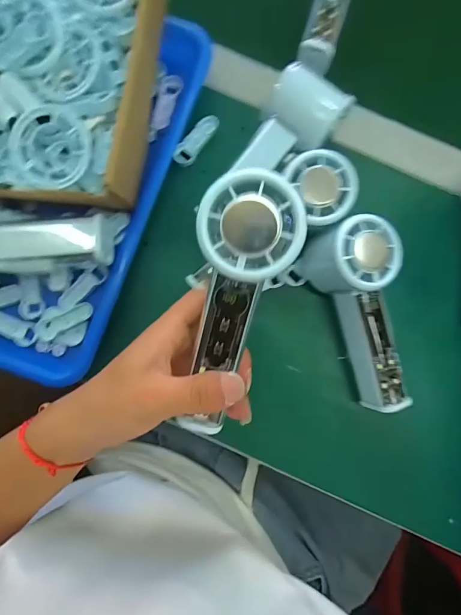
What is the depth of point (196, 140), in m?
0.339
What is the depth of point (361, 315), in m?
0.268
